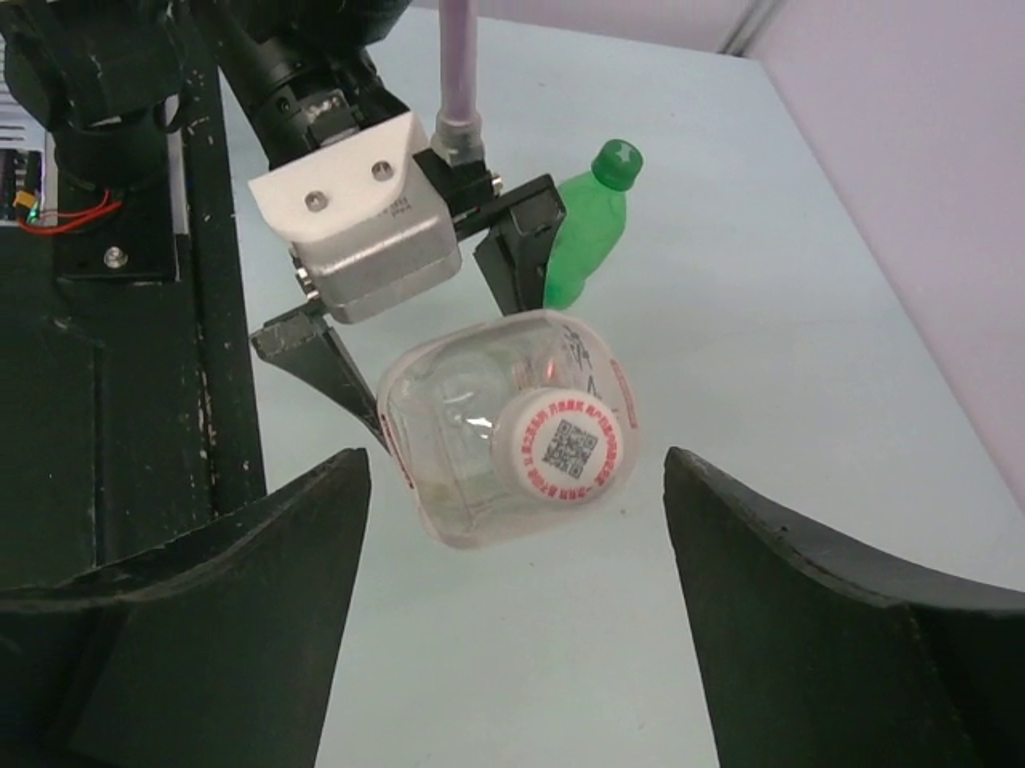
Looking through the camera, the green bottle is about 44.7 centimetres away.
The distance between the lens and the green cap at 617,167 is 41.4 centimetres.
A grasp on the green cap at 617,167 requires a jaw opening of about 2.9 centimetres.
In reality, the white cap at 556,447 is 3.3 centimetres wide.
